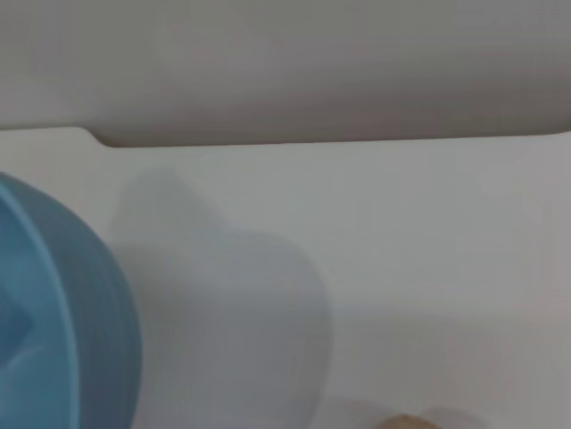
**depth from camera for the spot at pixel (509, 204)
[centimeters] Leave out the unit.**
27.2

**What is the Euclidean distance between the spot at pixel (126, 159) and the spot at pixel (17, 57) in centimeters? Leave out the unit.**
10.2

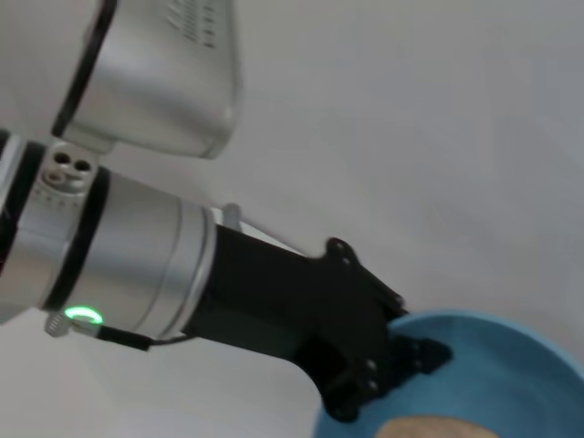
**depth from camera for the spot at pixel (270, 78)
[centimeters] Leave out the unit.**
51.2

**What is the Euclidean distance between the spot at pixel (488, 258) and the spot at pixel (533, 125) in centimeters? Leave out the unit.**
11.9

